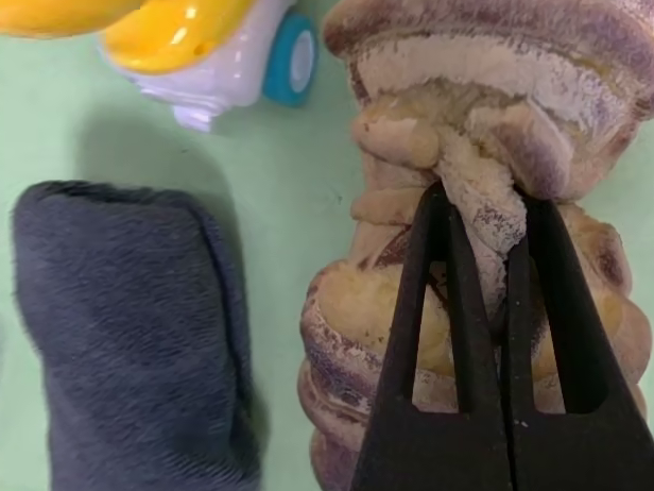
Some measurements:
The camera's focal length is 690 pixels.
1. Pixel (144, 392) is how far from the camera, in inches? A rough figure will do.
I'd say 7 in.
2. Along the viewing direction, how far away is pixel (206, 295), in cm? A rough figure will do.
I'd estimate 20 cm.
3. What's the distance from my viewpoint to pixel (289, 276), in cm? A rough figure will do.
Depth: 23 cm.
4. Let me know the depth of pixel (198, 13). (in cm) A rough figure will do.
Pixel (198, 13) sits about 17 cm away.
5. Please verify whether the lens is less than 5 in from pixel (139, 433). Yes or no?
No
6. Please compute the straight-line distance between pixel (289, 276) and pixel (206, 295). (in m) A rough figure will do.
Around 0.03 m.
